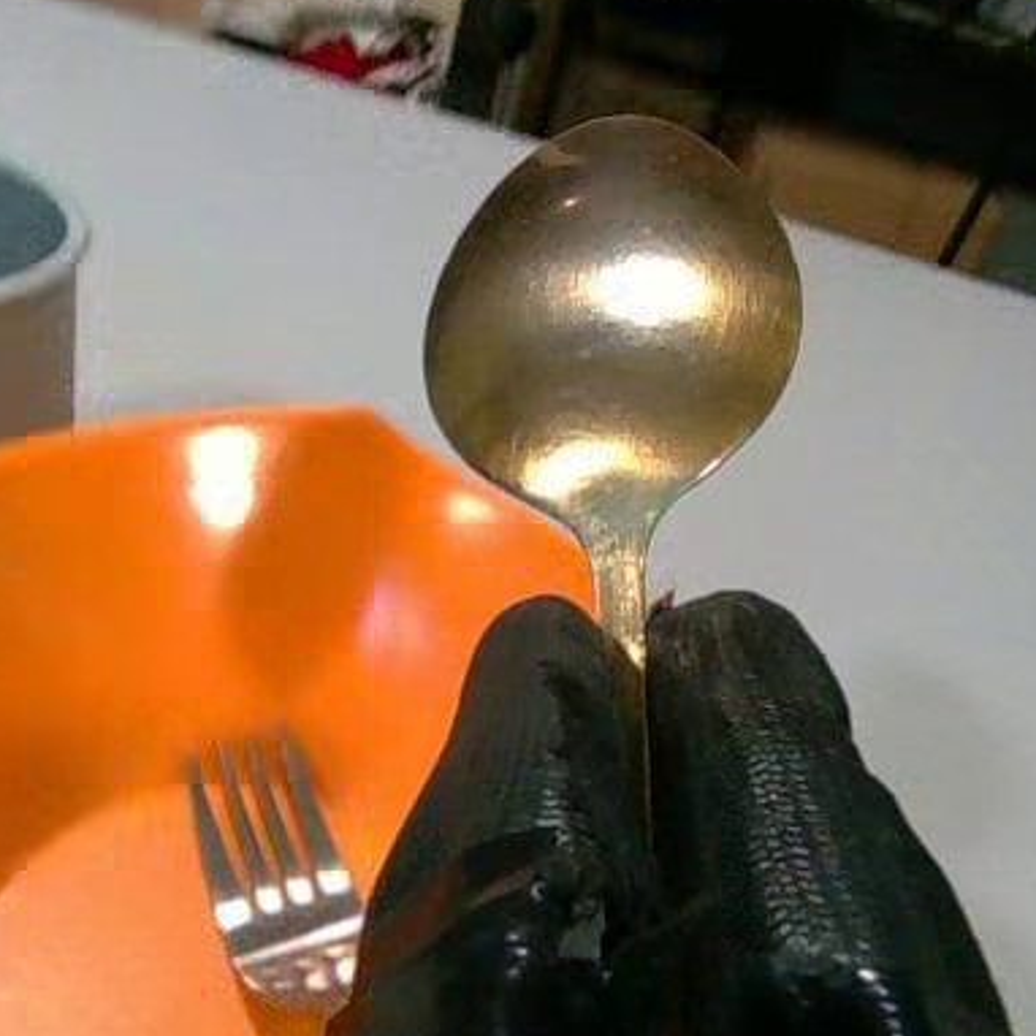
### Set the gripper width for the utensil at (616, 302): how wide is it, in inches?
1.5 inches

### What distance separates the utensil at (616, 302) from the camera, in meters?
0.120 meters

